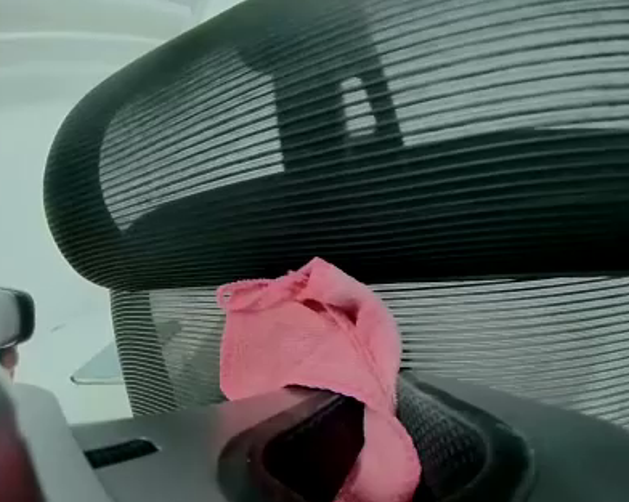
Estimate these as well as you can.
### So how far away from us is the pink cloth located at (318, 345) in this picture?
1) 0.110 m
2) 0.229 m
1) 0.110 m

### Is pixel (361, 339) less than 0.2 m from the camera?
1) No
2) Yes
2) Yes

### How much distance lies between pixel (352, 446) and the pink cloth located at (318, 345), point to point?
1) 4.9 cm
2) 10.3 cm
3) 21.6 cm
1) 4.9 cm

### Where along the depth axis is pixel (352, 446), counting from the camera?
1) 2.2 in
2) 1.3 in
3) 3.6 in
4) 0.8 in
3) 3.6 in

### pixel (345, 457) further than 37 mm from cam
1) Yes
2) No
1) Yes

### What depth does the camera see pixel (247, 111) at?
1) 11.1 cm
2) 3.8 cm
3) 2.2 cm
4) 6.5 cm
1) 11.1 cm

